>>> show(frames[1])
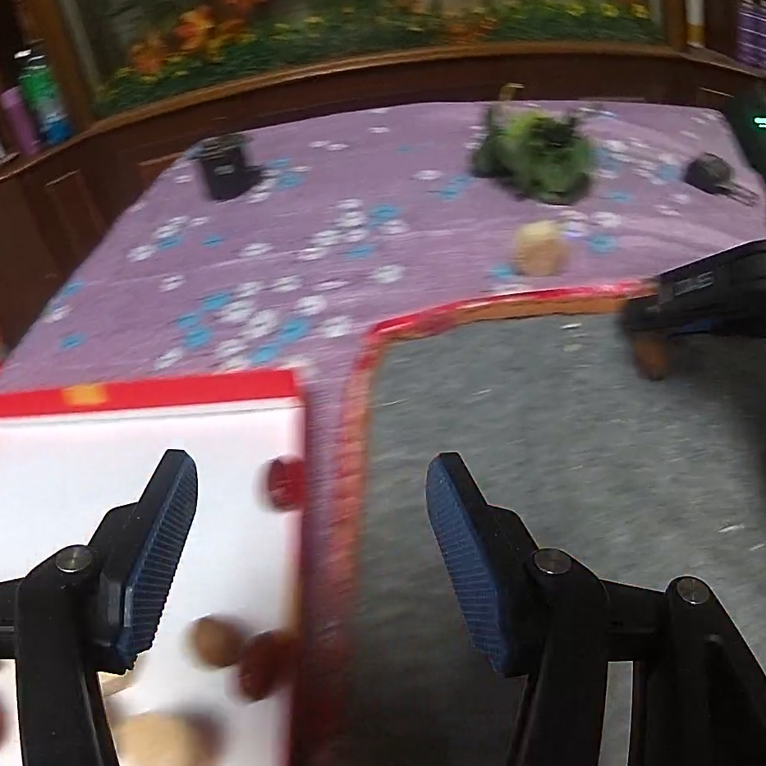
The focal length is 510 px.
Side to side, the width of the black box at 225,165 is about 0.059 metres.
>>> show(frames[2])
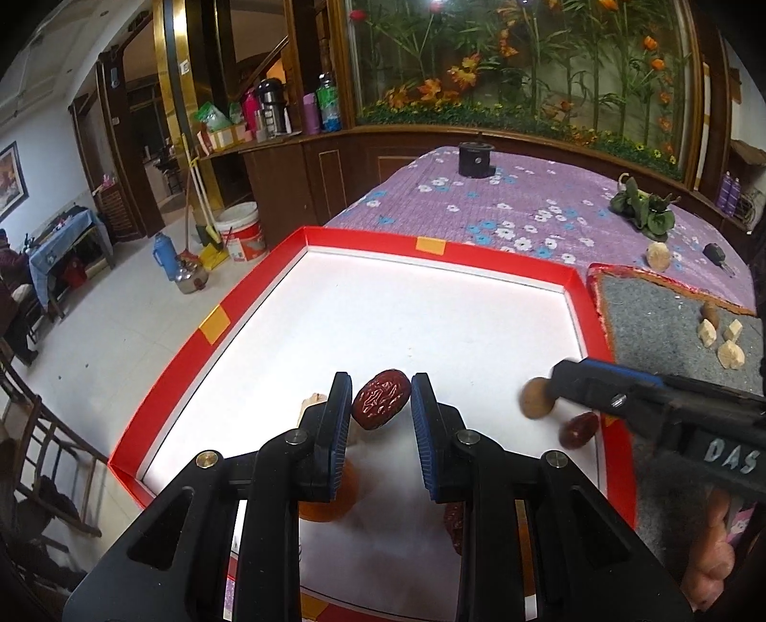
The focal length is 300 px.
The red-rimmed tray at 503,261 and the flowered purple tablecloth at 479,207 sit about 0.182 metres from each other.
